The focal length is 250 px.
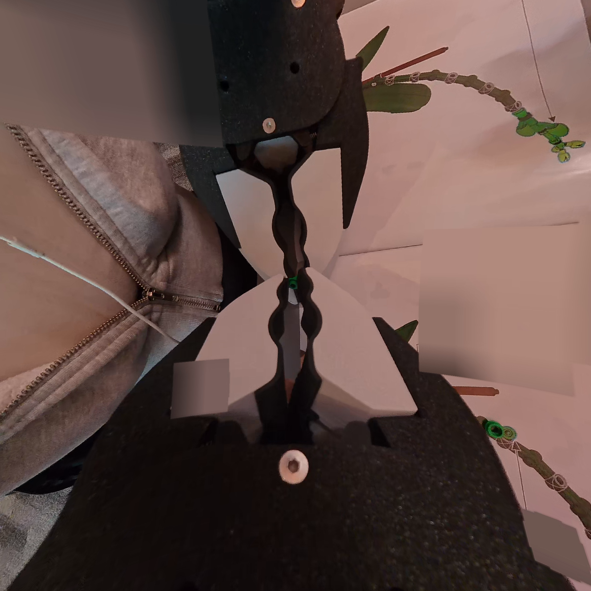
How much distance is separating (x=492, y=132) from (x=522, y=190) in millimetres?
41

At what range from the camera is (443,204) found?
6.02 inches

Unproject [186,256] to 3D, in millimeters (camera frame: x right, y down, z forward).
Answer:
(-108, -39, 246)

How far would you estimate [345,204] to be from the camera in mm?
133

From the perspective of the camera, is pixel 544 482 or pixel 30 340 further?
pixel 30 340

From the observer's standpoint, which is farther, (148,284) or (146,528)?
(148,284)

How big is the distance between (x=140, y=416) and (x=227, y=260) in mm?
254

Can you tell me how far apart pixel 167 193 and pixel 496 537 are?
0.828 ft

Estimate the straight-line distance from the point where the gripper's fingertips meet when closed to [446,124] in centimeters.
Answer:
14.1

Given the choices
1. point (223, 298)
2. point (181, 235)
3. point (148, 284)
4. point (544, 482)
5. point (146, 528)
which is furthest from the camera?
point (223, 298)

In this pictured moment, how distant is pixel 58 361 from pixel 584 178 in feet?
0.993

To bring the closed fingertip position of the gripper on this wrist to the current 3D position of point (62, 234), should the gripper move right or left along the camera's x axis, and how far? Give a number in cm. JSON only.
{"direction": "left", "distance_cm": 13.8}

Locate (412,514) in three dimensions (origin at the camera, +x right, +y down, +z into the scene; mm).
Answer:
(20, 38, 43)

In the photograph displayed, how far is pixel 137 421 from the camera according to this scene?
6.1 cm

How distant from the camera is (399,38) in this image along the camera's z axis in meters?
0.181

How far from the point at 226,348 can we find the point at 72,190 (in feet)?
0.490

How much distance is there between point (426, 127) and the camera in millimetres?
164

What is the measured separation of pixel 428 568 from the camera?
0.038 m

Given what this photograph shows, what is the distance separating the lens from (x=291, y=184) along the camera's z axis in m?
0.128

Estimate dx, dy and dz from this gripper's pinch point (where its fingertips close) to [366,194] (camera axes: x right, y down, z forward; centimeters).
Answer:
(5.1, -6.0, 3.0)

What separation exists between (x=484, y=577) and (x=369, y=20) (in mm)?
301

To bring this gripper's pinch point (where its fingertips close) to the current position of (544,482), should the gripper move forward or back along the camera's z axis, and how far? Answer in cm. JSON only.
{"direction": "back", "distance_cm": 2.6}

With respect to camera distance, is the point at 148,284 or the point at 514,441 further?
the point at 148,284

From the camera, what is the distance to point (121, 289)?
0.584ft

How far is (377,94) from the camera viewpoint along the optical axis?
18.1cm

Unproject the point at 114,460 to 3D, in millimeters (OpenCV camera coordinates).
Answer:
(-39, 36, 54)

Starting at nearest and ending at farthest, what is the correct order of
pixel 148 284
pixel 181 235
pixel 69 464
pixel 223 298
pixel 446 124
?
pixel 446 124
pixel 148 284
pixel 181 235
pixel 223 298
pixel 69 464
